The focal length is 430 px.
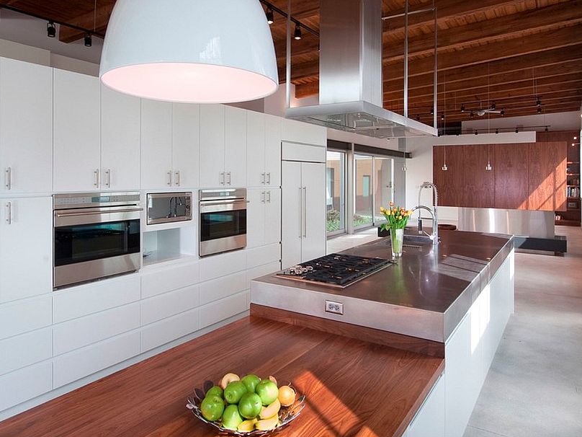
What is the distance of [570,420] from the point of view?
255 centimetres

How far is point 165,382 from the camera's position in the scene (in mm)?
1506

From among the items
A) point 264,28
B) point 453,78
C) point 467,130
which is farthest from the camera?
point 467,130

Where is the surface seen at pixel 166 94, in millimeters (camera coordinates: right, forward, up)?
(-417, 1463, 415)

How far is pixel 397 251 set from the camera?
3293 mm

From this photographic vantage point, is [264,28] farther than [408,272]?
No

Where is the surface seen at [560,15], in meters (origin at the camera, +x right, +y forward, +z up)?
(3.03, 4.82, 2.29)

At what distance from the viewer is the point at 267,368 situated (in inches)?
63.9

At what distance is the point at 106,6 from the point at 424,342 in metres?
4.40

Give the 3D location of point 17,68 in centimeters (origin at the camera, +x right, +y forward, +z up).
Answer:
(-172, 278, 94)

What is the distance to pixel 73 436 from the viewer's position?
118cm

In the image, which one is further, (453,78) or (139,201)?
(453,78)

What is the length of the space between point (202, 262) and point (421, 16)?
3595 millimetres

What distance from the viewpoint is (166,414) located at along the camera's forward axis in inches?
51.0

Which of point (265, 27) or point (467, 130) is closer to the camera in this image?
point (265, 27)

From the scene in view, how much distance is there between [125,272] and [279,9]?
3.00 metres

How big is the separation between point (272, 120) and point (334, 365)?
370 centimetres

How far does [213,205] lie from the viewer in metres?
4.21

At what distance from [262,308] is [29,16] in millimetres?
4194

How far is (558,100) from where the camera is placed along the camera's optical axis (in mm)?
10616

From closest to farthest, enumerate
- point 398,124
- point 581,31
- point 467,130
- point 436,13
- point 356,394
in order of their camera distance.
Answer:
point 356,394 → point 398,124 → point 436,13 → point 581,31 → point 467,130

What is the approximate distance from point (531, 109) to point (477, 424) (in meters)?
12.0

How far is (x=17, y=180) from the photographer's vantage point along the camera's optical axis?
2.77 metres
